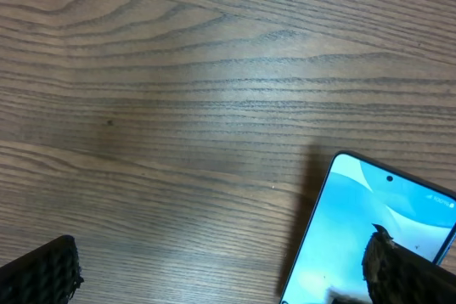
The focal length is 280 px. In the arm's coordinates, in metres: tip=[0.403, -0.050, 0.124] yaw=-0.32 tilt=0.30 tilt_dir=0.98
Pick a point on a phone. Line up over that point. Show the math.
Phone: pixel (371, 194)
Going straight down, the gripper lands at: (198, 168)
Error right in the image ≈ 0.112 m
Error up in the image ≈ -0.007 m
Image right, in the arm's axes = (cos(yaw), sin(yaw)) = (cos(-0.32), sin(-0.32)) = (0.949, -0.315)
Image up, in the arm's axes = (-sin(yaw), cos(yaw)) = (0.315, 0.949)
Move = error right × image right + error up × image up = 0.112 × (0.949, -0.315) + (-0.007) × (0.315, 0.949) = (0.104, -0.042) m
Target = tip + move = (0.403, -0.050) + (0.104, -0.042) = (0.507, -0.092) m
Distance to move = √(0.104² + (-0.042)²) = 0.112 m
Already lined up (within 0.02 m)? 0.112 ≥ 0.02, so no
